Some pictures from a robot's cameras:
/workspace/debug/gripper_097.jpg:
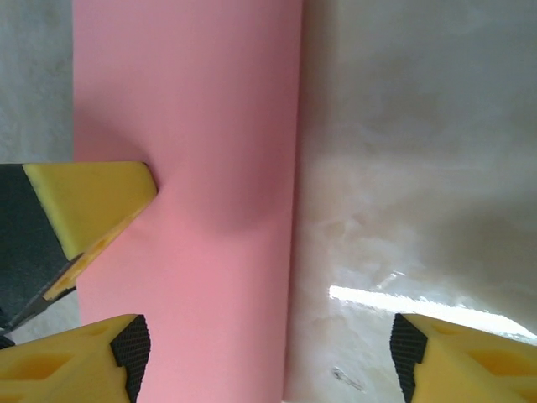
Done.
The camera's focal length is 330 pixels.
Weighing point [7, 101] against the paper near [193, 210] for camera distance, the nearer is the paper near [193, 210].
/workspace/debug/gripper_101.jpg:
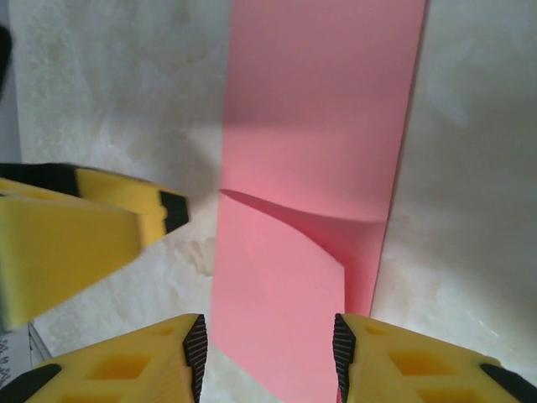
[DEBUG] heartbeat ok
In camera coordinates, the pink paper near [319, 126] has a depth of 14 cm.
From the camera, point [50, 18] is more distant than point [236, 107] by 19 cm.
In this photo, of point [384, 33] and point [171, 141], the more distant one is point [171, 141].
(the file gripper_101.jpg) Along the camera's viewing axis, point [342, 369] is 9 cm out.
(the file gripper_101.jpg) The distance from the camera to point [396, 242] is 12 cm.
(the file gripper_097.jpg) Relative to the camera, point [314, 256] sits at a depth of 14 cm.
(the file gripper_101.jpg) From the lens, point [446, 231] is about 11 cm away.
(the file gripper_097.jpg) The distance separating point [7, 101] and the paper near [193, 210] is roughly 30 cm.
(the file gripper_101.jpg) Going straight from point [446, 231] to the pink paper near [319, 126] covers 6 cm.
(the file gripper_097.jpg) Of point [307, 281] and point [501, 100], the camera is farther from point [307, 281].
